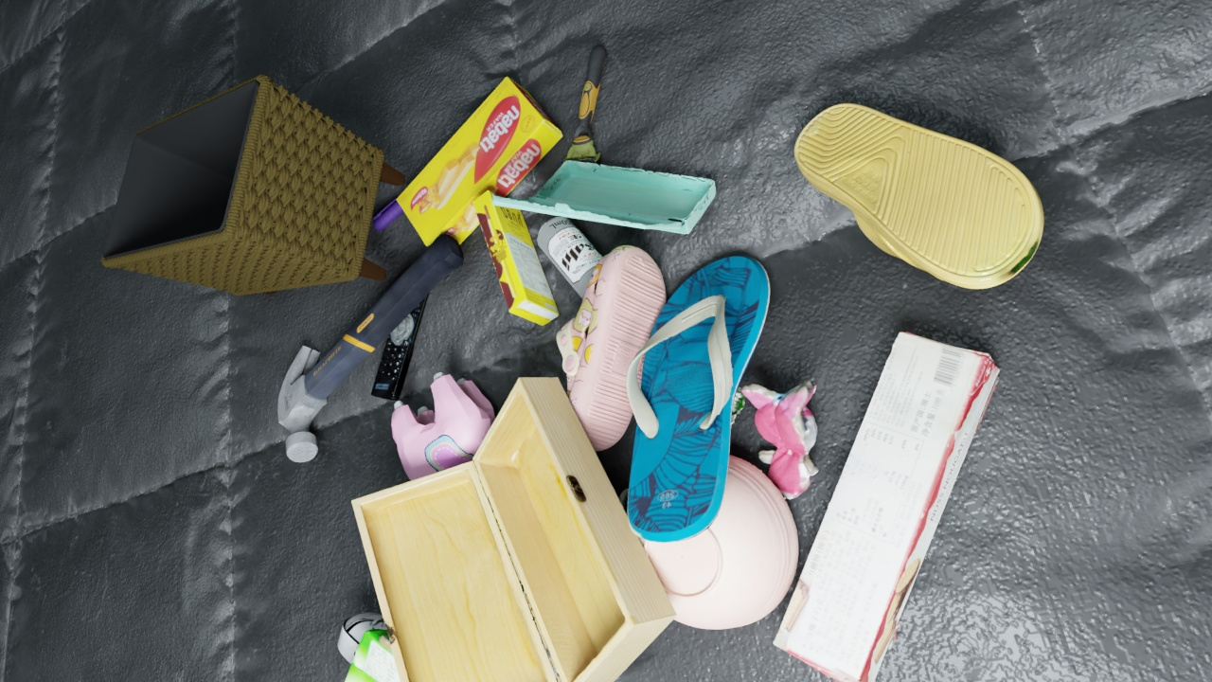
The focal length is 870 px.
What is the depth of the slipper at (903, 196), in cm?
72.1
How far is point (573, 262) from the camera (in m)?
0.875
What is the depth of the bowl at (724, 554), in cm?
72.1
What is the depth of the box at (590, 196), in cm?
86.2
